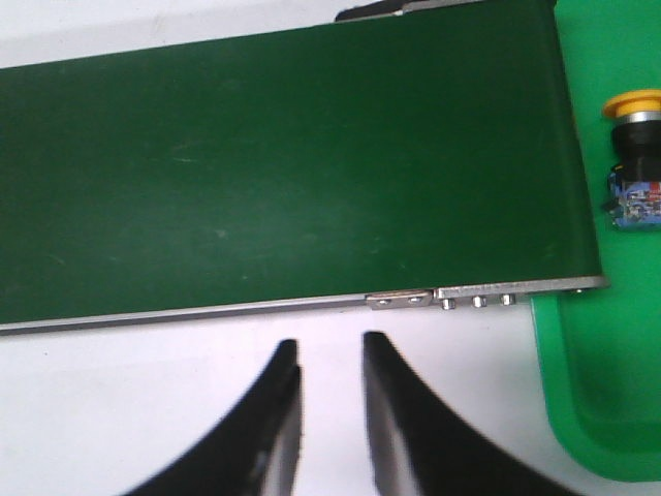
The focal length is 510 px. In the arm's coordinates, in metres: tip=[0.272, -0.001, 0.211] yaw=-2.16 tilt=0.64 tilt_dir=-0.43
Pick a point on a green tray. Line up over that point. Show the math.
Green tray: at (600, 336)
Going straight down, the gripper lands at: (370, 377)
Error right in the image ≈ 0.129 m
Error up in the image ≈ 0.021 m
Image right, in the arm's axes = (cos(yaw), sin(yaw)) = (cos(-2.16), sin(-2.16)) = (-0.556, -0.831)
Image up, in the arm's axes = (-sin(yaw), cos(yaw)) = (0.831, -0.556)
Move = error right · image right + error up · image up = 0.129 · (-0.556, -0.831) + 0.021 · (0.831, -0.556) = (-0.054, -0.119) m
Goal = tip + move = (0.272, -0.001) + (-0.054, -0.119) = (0.218, -0.120) m
Length of the move = √((-0.054)² + (-0.119)²) = 0.131 m
Lined up to begin with (within 0.02 m)? 0.131 ≥ 0.02, so no
